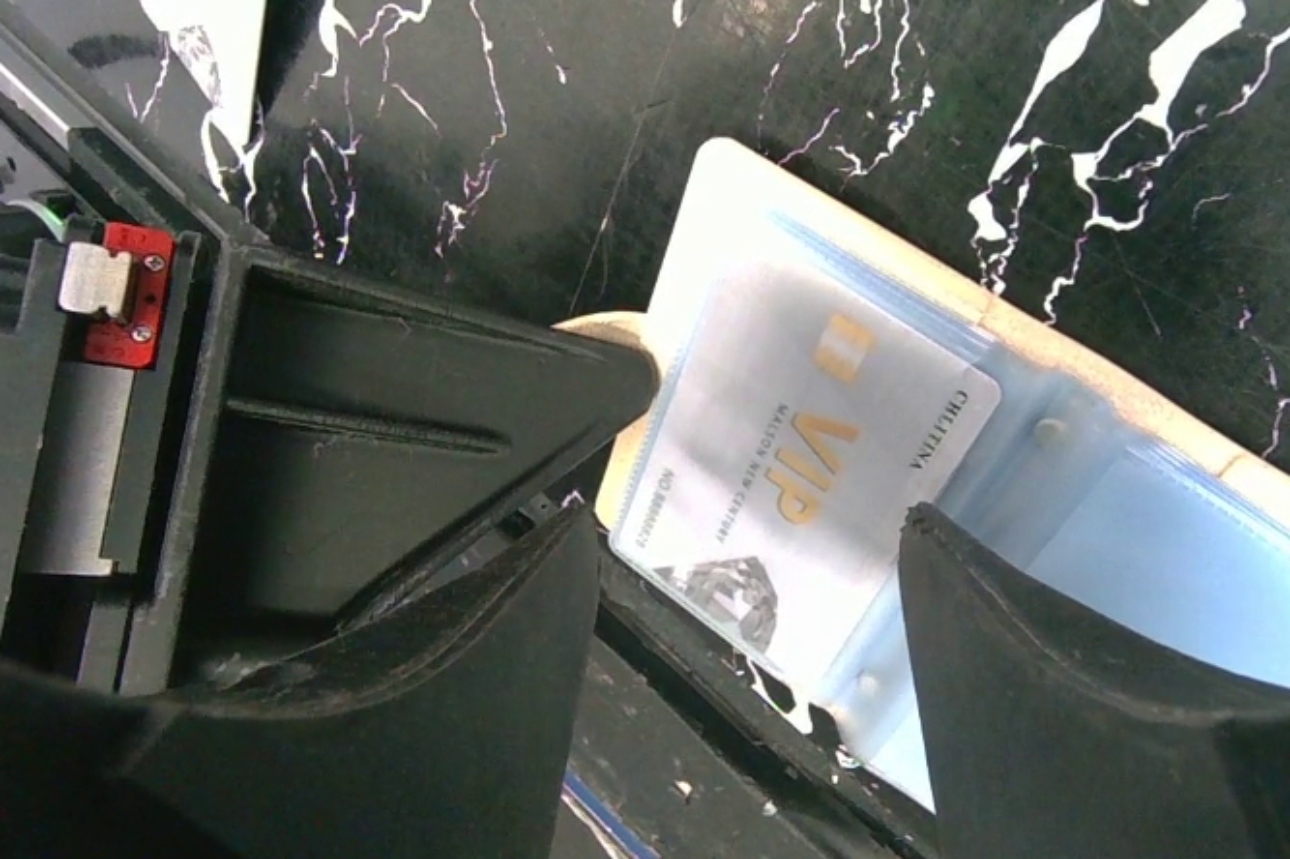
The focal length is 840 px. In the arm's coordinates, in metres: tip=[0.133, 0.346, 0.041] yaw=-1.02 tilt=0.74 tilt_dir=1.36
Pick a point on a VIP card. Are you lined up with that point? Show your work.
VIP card: pixel (807, 461)
Spot straight below the gripper: (800, 478)
Offset right in the picture ≈ 0.001 m
Offset up in the picture ≈ 0.004 m
Picture right, in the arm's axes = (cos(yaw), sin(yaw)) = (cos(-1.02), sin(-1.02)) = (0.523, -0.852)
Picture up, in the arm's axes = (-sin(yaw), cos(yaw)) = (0.852, 0.523)
Move = offset right * picture right + offset up * picture up = 0.001 * (0.523, -0.852) + 0.004 * (0.852, 0.523) = (0.004, 0.001) m
Goal = tip + move = (0.133, 0.346) + (0.004, 0.001) = (0.137, 0.347) m
Distance to move = sqrt(0.004^2 + 0.001^2) = 0.004 m
Lined up (within 0.02 m)? 0.004 < 0.02, so yes
